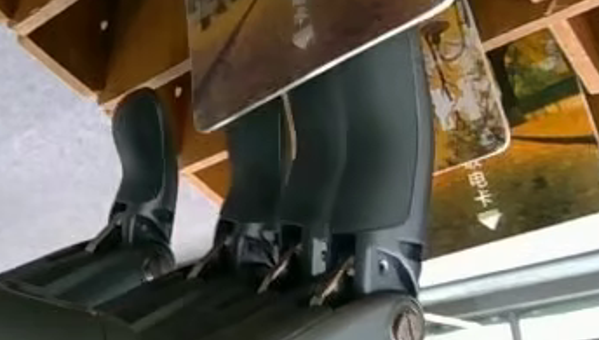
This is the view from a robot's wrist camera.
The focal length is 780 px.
Q1. How far is point (565, 213) from where the picture was taken?
a. 12.4 inches b. 6.5 inches
A1. b

Q2. From this vantage point, how far off is point (561, 150)?
a. 22.6 inches b. 42.2 inches c. 12.0 inches d. 6.4 inches
A2. d

Q3. Report the depth value at point (545, 108).
a. 11.5 inches b. 6.4 inches
A3. b

Q4. What's the distance between point (561, 150) and point (13, 0)?
a. 3.4 inches b. 7.0 inches c. 4.9 inches d. 10.1 inches
A4. c

Q5. Calculate the distance from point (584, 115) to point (565, 213). (Unit: inches)
A5. 0.8 inches.

